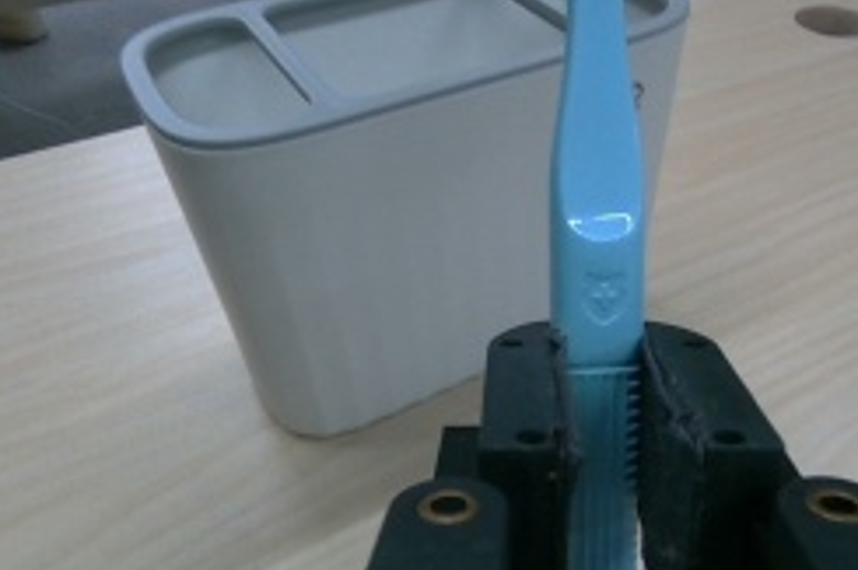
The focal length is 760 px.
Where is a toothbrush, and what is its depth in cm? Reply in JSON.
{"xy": [600, 176], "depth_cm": 9.2}
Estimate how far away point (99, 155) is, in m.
0.37
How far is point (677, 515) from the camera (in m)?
0.08
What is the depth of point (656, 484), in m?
0.09
